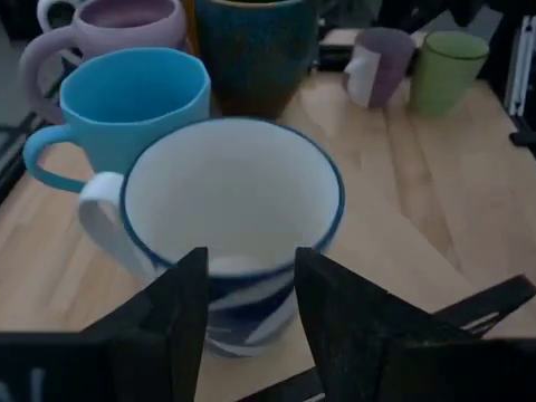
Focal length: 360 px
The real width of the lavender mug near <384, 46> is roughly 8.7 cm.
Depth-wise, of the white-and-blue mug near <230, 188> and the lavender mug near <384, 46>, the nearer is the white-and-blue mug.
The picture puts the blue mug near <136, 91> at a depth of 25.4 cm.
